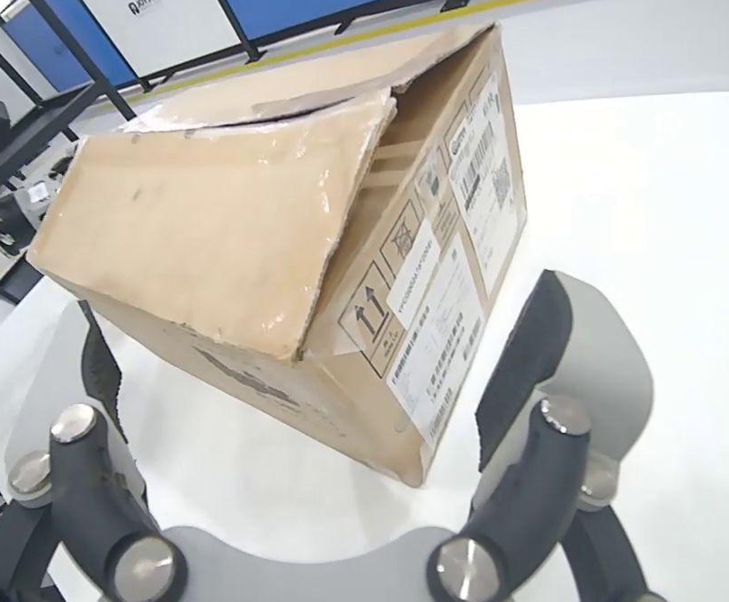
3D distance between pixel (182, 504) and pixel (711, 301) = 390mm
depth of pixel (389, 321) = 215mm
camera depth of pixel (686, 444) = 246mm
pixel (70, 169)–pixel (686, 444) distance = 465mm
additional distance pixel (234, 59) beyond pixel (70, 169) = 2605mm
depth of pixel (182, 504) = 332mm
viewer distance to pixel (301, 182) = 192mm
